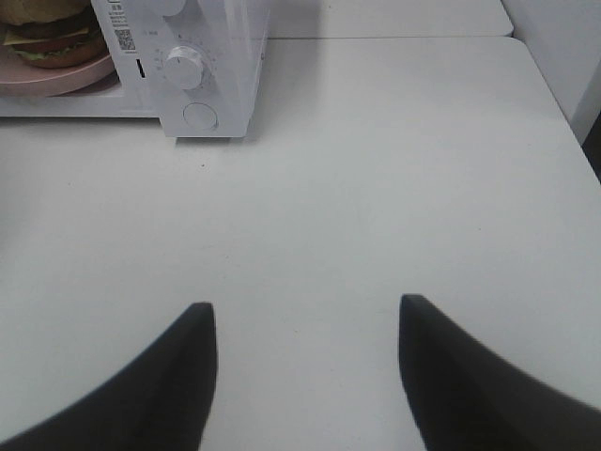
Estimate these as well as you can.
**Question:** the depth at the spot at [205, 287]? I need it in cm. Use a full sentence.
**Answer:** In this image, the depth of the spot at [205, 287] is roughly 41.8 centimetres.

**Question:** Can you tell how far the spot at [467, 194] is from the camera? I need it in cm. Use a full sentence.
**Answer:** Measured from the camera, the spot at [467, 194] is 48.4 centimetres away.

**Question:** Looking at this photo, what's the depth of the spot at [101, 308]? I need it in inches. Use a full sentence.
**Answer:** Measured from the camera, the spot at [101, 308] is 16.0 inches away.

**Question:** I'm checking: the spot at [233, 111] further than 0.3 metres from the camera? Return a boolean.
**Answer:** True

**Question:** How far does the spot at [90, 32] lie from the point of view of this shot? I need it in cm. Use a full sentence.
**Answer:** The depth of the spot at [90, 32] is 50.0 centimetres.

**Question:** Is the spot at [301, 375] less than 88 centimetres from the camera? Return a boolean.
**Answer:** True

